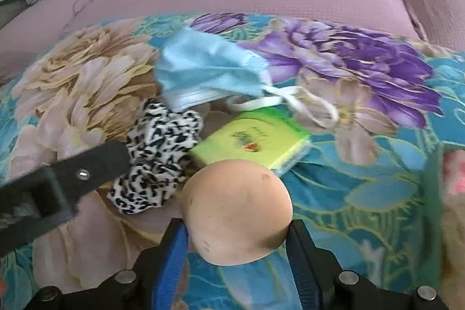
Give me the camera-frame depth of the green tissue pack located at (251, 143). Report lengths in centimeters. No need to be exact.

approximately 17 centimeters

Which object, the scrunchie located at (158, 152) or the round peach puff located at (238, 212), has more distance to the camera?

the scrunchie

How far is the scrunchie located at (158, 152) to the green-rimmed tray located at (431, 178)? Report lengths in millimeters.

approximately 168 millimeters

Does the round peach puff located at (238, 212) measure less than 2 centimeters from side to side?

no

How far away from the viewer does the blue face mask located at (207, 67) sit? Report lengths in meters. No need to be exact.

approximately 0.17 meters

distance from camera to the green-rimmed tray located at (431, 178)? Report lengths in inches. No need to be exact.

approximately 5 inches

